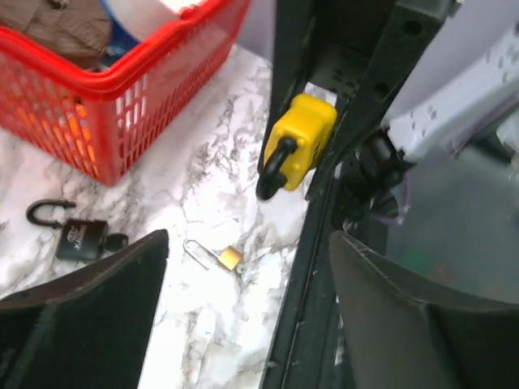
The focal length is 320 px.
Q1. the depth at the yellow padlock?
A: 34.8 centimetres
B: 16.6 centimetres
A1. B

Q2. Lateral offset, tool tip to the yellow padlock?
A: right by 2.7 centimetres
B: left by 2.7 centimetres
A2. A

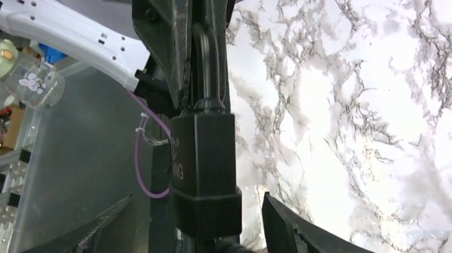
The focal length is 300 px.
Q3. the depth at the black padlock at pixel (204, 171)?
A: 19.5 centimetres
B: 10.9 centimetres
A3. B

Q4. Lateral offset, tool tip to the black padlock at pixel (204, 171)?
A4. right by 0.3 centimetres

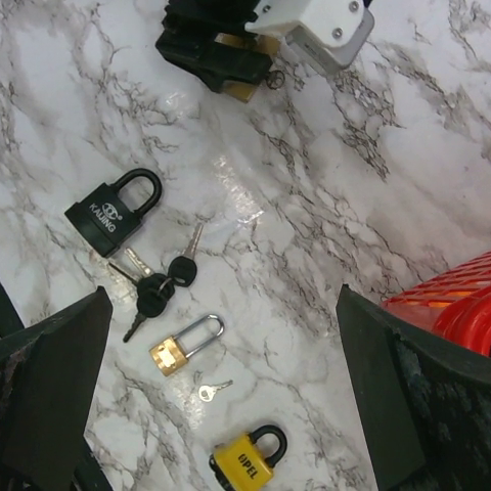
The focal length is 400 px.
Q5. the depth at the small brass padlock at pixel (180, 348)?
A: 37.9 centimetres
B: 21.5 centimetres
A5. A

Q6. Lateral offset, tool tip to the black padlock at pixel (114, 215)?
A: right by 10.7 centimetres
B: left by 10.7 centimetres
A6. B

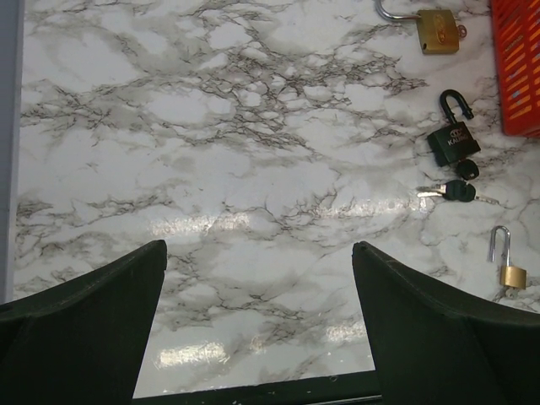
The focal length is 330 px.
Q7. the depth at the black padlock at pixel (454, 142)?
A: 43.4 centimetres
B: 26.7 centimetres
A7. A

Q8. Lateral offset, tool tip to the black padlock at pixel (454, 142)?
A: right by 24.7 centimetres
B: left by 24.7 centimetres
A8. A

